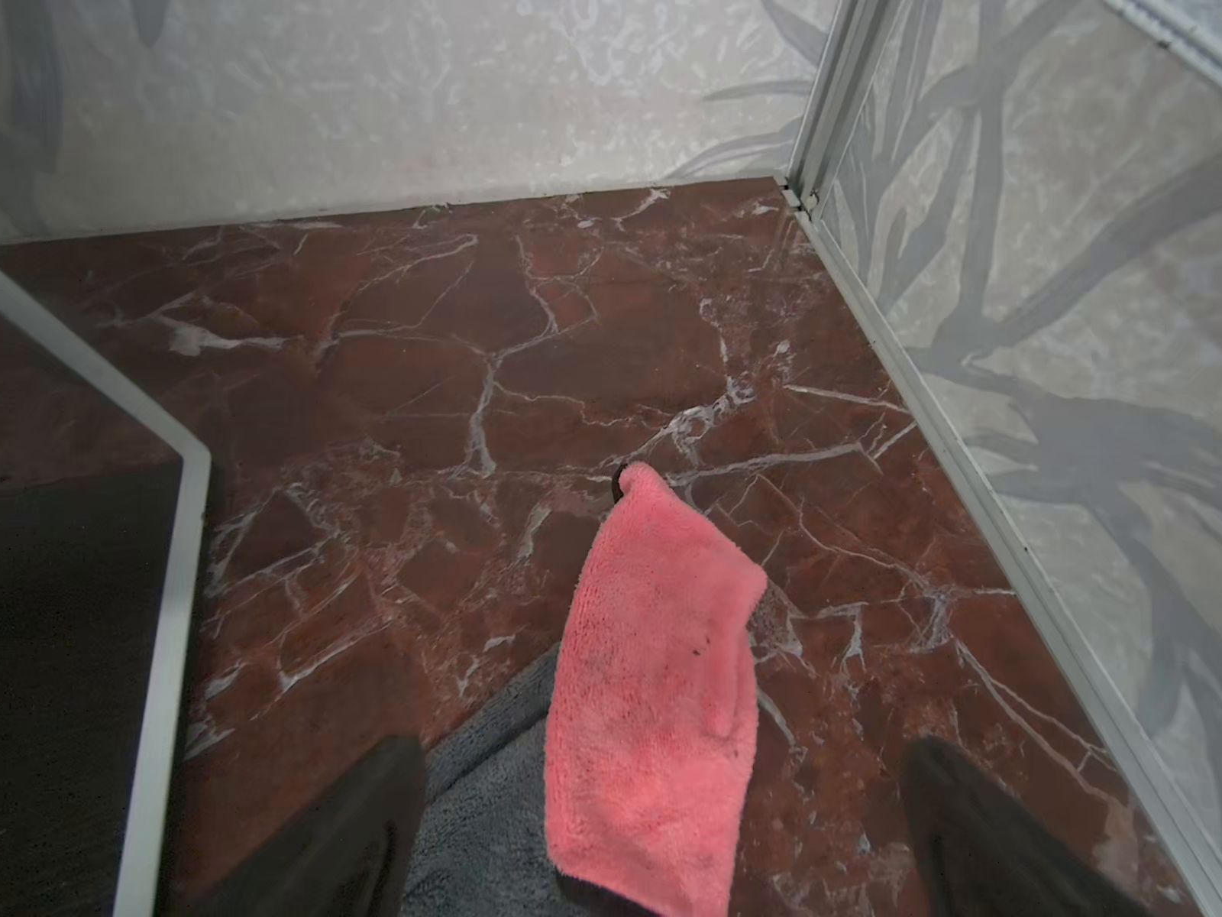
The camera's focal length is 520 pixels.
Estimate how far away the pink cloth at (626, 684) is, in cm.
21.3
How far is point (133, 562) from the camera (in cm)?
24.6
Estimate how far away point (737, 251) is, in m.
0.408
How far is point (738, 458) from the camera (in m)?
0.316
